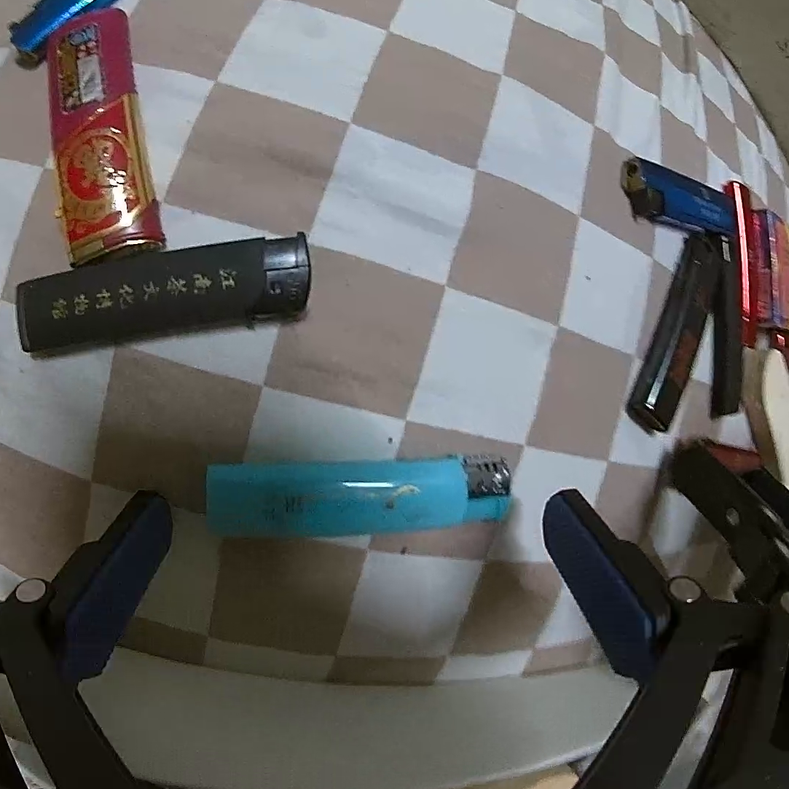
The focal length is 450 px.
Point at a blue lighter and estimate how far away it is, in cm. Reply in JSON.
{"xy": [254, 500], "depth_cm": 10.3}
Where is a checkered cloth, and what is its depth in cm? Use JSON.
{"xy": [420, 69], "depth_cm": 11.3}
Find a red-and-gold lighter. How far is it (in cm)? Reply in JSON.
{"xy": [108, 207], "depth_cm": 9.1}
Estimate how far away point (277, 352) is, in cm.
11.1
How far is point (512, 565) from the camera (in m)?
0.131
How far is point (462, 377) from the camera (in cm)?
12.2
